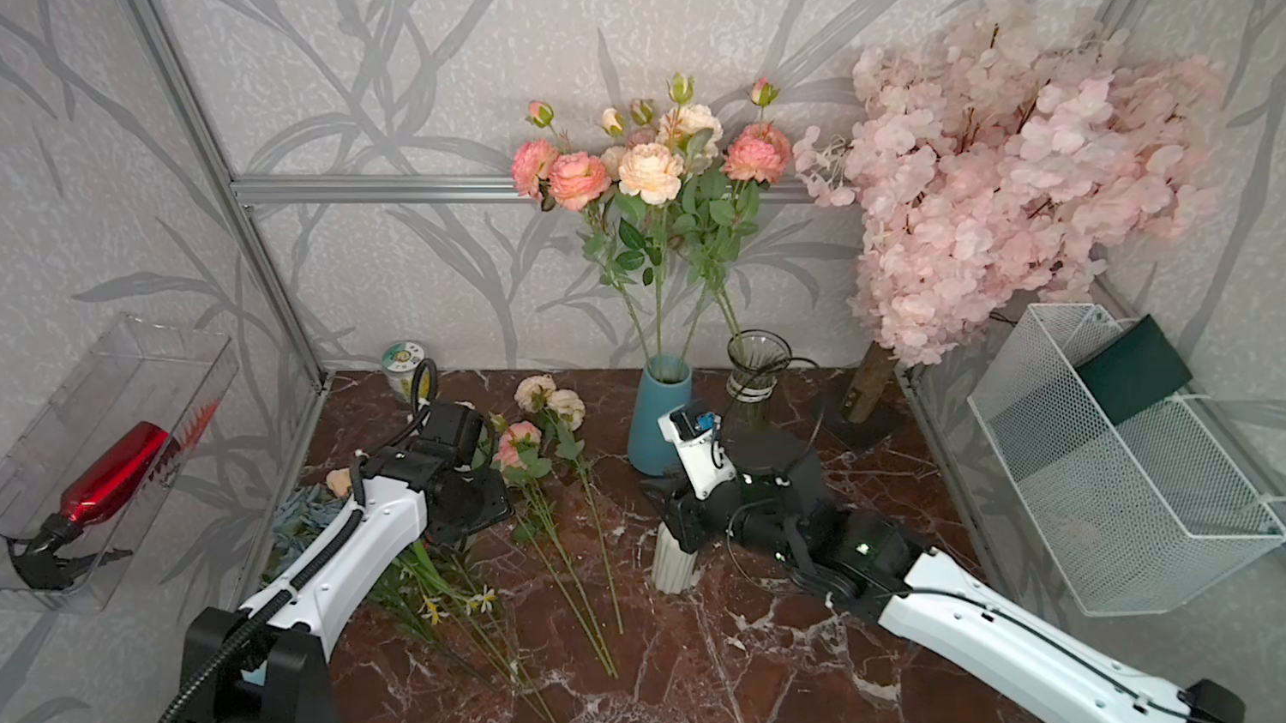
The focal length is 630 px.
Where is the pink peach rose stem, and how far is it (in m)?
(545, 169), 0.800 m
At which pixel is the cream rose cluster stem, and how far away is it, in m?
(659, 175), 0.716 m
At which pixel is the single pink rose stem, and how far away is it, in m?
(758, 155), 0.788 m
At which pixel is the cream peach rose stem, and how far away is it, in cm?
(718, 232), 85.7 cm
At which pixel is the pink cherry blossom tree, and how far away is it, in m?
(1022, 140), 0.589 m
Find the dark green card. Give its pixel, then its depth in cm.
(1142, 366), 74.1 cm
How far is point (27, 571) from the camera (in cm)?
59.4
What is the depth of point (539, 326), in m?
1.188
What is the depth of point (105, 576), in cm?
60.1
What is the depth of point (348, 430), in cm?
114.9
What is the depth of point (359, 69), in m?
0.851
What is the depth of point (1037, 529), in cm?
77.9
